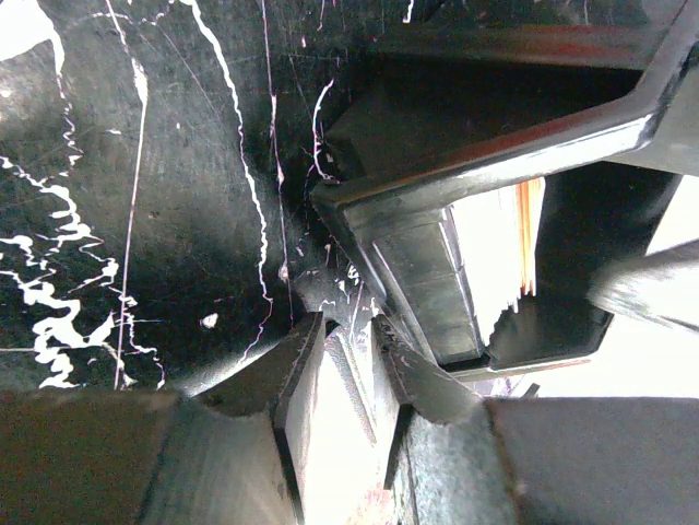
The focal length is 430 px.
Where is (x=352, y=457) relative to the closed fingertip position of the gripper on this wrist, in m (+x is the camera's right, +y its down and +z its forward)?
(0.002, 0.077, 0.066)

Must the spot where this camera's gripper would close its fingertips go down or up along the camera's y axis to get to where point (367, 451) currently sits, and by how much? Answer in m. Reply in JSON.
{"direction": "down", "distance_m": 0.080}

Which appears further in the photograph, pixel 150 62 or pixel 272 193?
pixel 272 193

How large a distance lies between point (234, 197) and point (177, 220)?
0.63 inches

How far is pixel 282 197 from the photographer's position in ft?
0.40

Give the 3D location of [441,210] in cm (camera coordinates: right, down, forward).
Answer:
(2.0, -1.3, 9.6)

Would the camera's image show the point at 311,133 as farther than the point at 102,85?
Yes

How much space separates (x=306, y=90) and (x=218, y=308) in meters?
0.06

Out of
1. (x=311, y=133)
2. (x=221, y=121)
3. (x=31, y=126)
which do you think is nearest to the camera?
(x=31, y=126)

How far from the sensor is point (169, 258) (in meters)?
0.10

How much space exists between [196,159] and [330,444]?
0.14 metres

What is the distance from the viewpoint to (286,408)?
7.6cm

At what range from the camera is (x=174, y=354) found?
112 mm

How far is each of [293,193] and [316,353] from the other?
0.05 metres

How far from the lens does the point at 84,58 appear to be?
75 mm

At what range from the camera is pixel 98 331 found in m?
0.09

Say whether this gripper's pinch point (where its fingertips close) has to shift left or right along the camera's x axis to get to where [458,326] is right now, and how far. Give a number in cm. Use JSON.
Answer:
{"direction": "right", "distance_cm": 3.8}

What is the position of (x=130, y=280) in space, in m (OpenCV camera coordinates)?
(-0.050, 0.003, 0.096)

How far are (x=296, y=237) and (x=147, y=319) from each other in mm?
49

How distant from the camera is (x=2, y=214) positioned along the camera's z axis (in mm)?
74

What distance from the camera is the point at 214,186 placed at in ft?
0.34

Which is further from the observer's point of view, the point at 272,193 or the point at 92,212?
the point at 272,193

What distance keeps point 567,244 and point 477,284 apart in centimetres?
6.6

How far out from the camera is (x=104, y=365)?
0.10m

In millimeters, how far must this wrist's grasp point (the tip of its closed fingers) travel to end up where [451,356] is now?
45

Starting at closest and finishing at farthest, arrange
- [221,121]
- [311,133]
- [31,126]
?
[31,126] → [221,121] → [311,133]

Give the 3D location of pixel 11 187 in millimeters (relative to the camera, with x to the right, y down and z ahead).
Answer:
(-59, -14, 74)
